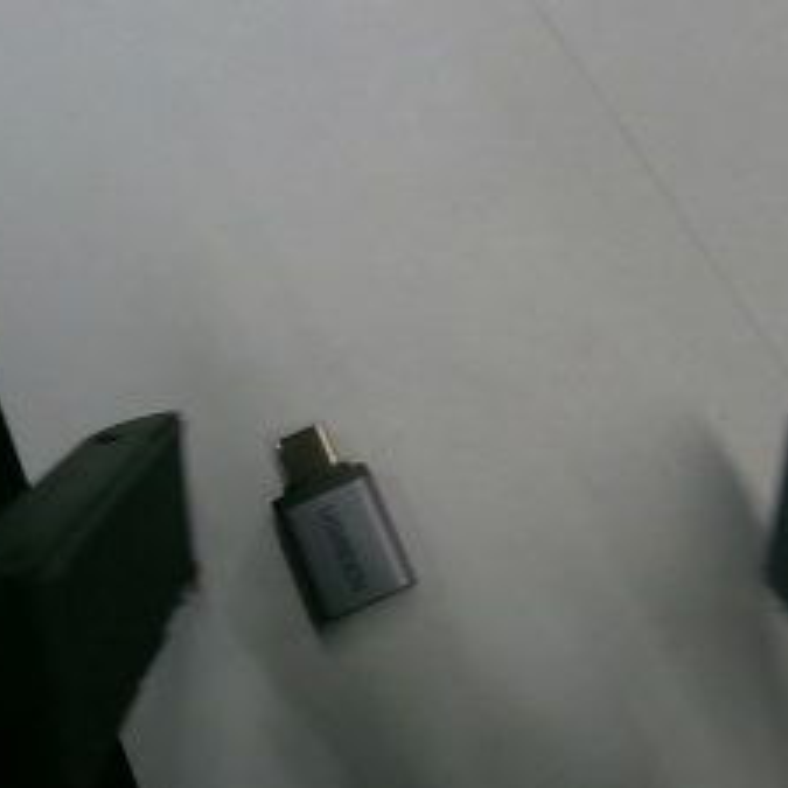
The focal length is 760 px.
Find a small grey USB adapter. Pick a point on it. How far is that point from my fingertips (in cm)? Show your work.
Where the fingertips would meet: pixel (468, 463), depth ≈ 11.2 cm
Small grey USB adapter: pixel (344, 537), depth ≈ 10.3 cm
Ahead = object depth − fingertip depth = 10.3 − 11.2 = -0.9 cm
Right of the fingertips ≈ -1.7 cm
Down from the fingertips ≈ 1.0 cm
Total distance = √(ahead² + right² + down²) = √((-0.9)² + (-1.7)² + 1.0²) = 2.2 cm
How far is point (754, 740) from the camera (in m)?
0.10
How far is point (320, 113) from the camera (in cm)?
12.9
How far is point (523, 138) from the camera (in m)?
0.13
